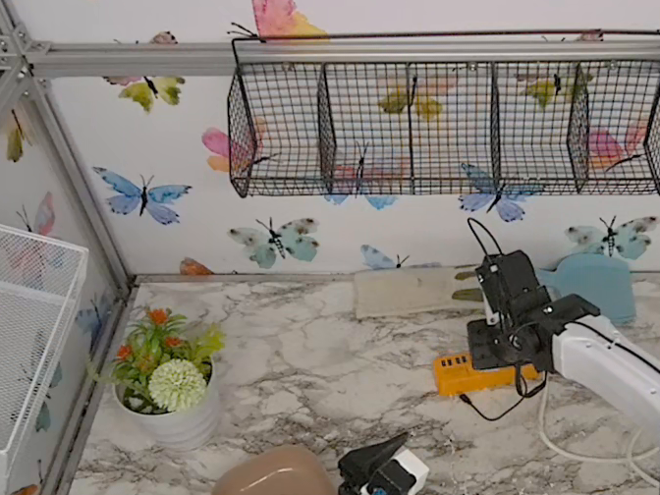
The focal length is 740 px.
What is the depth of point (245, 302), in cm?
120.6
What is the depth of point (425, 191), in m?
0.967
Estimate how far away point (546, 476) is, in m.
0.999
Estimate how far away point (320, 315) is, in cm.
118.7
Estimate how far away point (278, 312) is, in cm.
119.5
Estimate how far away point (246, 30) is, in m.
0.951
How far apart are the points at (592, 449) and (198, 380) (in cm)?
53.2
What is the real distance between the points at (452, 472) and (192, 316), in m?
0.502
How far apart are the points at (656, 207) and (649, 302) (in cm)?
15.1
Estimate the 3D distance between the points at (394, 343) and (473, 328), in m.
0.225
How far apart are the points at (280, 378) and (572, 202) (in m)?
0.529
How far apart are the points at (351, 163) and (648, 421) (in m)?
0.662
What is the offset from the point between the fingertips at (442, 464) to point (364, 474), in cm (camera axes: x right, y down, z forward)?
-7.5, 0.2, -5.2
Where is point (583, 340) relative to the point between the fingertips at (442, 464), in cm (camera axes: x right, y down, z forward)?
14.1, -12.7, -2.7
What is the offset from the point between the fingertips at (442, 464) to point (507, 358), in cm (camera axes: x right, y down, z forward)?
8.1, -10.6, 14.8
